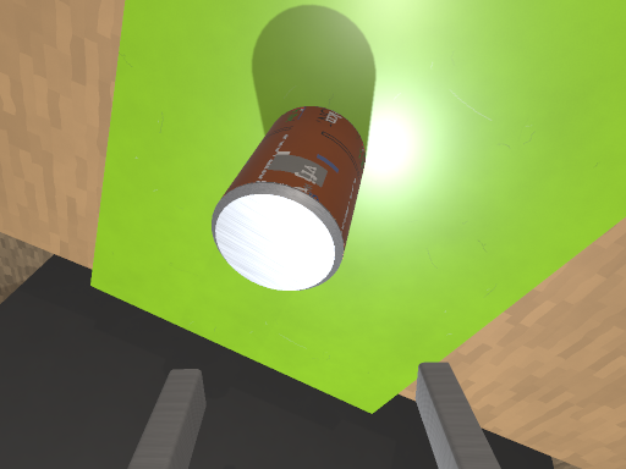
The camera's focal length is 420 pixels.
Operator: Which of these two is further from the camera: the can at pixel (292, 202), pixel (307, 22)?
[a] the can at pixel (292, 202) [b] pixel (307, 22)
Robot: [b]
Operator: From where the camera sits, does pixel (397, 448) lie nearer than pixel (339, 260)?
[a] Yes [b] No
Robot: [b]
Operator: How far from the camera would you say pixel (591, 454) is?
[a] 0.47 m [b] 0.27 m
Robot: [a]
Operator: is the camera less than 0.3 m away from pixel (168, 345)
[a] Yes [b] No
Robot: [b]
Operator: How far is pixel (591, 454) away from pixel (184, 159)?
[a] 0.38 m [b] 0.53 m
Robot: [b]
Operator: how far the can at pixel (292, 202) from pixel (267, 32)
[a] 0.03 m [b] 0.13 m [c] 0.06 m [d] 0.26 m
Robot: [b]
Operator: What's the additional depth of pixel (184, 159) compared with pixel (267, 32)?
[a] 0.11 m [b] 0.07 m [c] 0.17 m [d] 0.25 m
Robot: [b]
